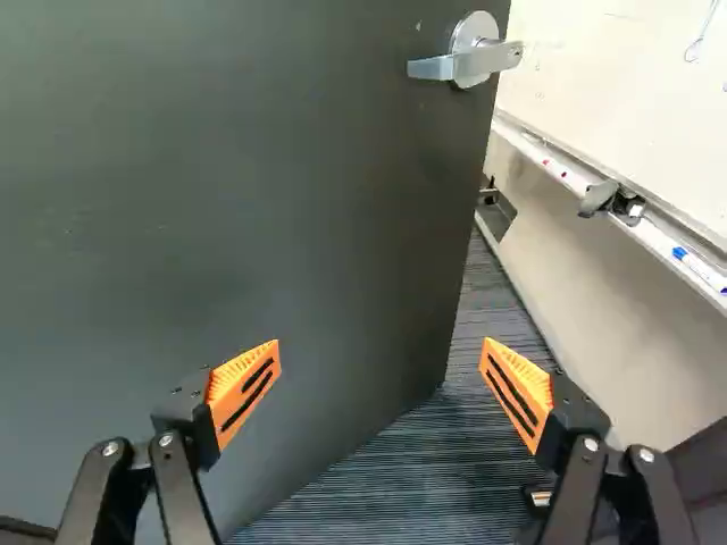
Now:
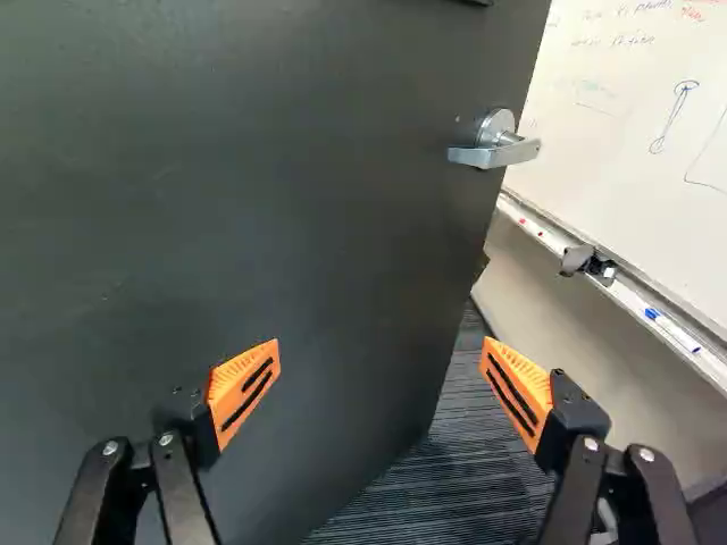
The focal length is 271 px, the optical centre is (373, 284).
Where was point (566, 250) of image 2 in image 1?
[588, 188]
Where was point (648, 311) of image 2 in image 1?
[675, 251]
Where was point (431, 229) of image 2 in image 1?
[408, 164]
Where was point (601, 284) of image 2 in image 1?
[625, 224]
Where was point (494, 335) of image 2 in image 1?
[518, 292]
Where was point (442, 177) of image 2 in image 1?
[411, 101]
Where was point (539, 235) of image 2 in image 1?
[562, 176]
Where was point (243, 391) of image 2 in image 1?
on the gripper
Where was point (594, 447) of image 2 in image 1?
on the gripper
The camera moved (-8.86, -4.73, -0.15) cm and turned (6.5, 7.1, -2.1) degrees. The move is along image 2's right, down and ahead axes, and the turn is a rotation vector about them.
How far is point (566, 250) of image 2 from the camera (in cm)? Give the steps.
Same point in image 1: (588, 188)
Lens distortion: small
With the camera's turn undone = (588, 188) rotated by (-6.5, -7.1, 2.1) degrees = (535, 234)
Shift in x = 535 - 566 = -31 px
Pixels from centre = 535 - 373 = 162 px
Depth = (focal length * move right - pixels from centre * move ahead) / shift = (271 * (-8.86) - 162 * (-0.15)) / (-31) = (-2401.06 - (-24.3)) / (-31) = -2376.76 / (-31) = 76.7 cm
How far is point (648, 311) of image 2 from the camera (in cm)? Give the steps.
Same point in image 1: (675, 251)
Lens distortion: too large to triangulate
Estimated depth ≈ 61.5 cm
